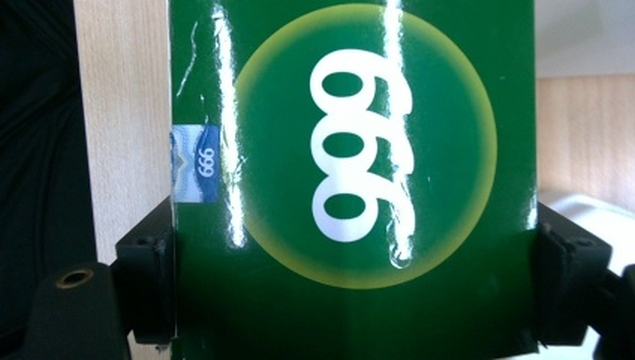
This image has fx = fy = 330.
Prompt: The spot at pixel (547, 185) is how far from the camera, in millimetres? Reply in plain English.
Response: From the lens, the spot at pixel (547, 185) is about 180 mm away.

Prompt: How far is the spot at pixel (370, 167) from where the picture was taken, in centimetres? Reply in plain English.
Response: The estimated depth of the spot at pixel (370, 167) from the camera is 5.7 cm.

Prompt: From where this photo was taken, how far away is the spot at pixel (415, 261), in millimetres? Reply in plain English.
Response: From the viewpoint of this photo, the spot at pixel (415, 261) is 58 mm away.

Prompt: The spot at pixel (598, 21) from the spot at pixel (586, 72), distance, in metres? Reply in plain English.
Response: As the crow flies, the spot at pixel (598, 21) to the spot at pixel (586, 72) is 0.029 m.

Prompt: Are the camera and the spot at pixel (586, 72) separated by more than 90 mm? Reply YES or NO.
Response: YES

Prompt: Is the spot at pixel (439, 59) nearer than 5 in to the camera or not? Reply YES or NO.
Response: YES

